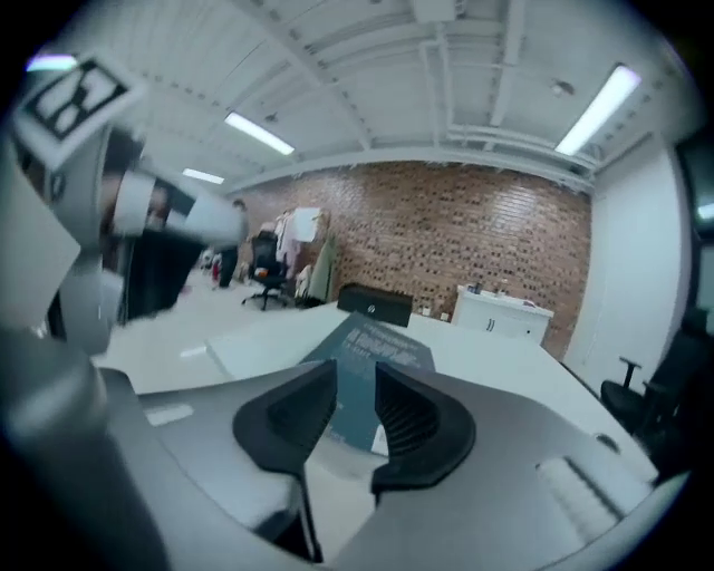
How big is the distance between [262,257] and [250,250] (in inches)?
70.32

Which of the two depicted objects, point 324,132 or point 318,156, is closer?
point 324,132

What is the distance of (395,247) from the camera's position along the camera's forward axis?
2.266 meters

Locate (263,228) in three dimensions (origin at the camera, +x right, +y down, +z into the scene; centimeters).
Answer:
(-191.7, -107.3, 311.7)

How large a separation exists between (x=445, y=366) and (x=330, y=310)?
1.235 ft

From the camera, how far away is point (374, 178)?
7.674 feet

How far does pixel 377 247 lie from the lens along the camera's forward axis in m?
2.384

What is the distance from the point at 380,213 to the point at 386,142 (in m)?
1.291

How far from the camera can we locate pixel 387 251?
7.618 feet

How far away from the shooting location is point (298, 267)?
302.8 cm

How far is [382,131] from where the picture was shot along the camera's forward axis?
2037 mm

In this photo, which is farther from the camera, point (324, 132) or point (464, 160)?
point (324, 132)

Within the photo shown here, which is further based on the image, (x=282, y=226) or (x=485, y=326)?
(x=282, y=226)

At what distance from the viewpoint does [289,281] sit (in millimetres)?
2687

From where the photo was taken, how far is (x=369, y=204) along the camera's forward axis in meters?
2.395

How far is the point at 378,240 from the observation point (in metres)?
2.369

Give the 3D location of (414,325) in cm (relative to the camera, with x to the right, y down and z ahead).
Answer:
(18.4, 14.4, 51.8)

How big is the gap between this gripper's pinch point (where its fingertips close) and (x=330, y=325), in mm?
338

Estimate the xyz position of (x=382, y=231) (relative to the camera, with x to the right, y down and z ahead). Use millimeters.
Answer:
(351, -700, 2338)

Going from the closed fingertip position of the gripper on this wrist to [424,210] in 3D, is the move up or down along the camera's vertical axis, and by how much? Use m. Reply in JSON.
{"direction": "up", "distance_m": 0.984}

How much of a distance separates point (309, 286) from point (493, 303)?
2176 millimetres

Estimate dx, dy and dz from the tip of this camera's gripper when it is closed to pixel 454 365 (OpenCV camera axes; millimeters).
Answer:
(208, 123, 193)

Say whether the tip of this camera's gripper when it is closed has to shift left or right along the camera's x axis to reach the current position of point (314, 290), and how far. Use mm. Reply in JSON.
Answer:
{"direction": "left", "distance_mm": 578}

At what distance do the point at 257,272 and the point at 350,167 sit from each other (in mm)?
2251

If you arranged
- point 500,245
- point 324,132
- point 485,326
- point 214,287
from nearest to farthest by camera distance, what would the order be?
1. point 485,326
2. point 500,245
3. point 324,132
4. point 214,287

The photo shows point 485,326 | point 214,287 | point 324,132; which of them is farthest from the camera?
point 214,287

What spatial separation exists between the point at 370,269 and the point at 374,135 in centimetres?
214.5
